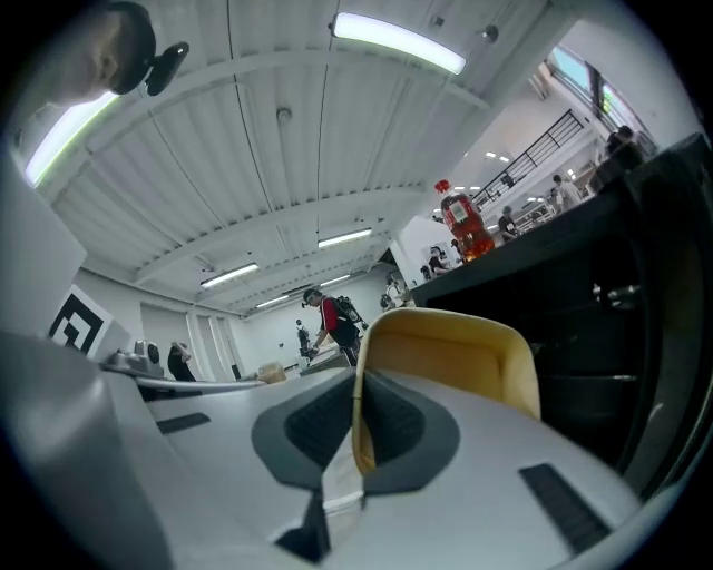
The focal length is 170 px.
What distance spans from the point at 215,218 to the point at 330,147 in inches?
70.48

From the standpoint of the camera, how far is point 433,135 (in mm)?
1877

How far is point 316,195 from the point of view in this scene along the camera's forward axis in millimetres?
2357

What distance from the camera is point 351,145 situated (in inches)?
68.05

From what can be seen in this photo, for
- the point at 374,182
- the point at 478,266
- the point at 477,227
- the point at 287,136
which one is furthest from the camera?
the point at 374,182

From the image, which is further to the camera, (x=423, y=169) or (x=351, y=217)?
(x=351, y=217)

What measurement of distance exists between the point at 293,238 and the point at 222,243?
4.424ft

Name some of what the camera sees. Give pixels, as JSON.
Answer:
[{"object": "container", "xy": [451, 355]}]

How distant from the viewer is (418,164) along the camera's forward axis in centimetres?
243.5

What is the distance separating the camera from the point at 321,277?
18.190 ft

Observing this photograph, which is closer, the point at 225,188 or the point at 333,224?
the point at 225,188

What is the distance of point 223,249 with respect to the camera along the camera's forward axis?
2428 mm

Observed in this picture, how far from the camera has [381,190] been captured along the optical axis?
2.778 m

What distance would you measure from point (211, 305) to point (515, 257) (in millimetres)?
5862

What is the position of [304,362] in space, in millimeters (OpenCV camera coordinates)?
(-539, 768, 1514)

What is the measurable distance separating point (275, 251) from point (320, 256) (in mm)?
1264

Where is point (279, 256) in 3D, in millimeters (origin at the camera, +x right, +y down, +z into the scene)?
(-1819, -621, 3544)

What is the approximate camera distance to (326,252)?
4.316 meters
